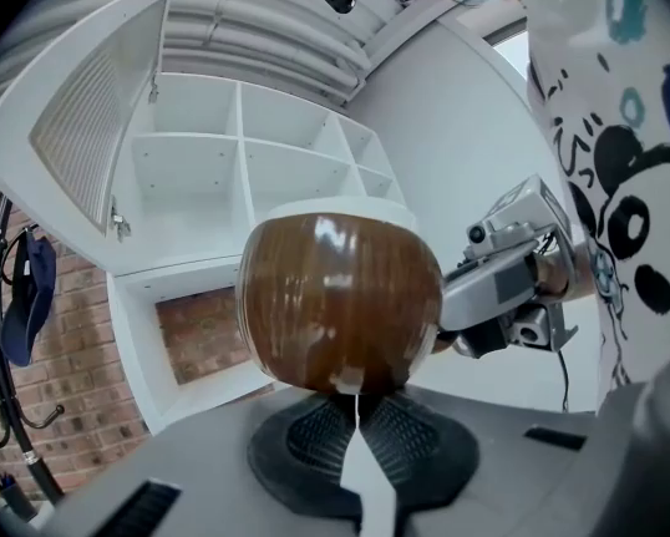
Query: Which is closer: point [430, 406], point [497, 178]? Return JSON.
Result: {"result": "point [430, 406]"}
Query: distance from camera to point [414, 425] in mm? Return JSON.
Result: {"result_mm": 56}
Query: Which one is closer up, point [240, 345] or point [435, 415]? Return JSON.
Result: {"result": "point [435, 415]"}
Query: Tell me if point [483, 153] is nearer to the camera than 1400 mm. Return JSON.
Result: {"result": true}
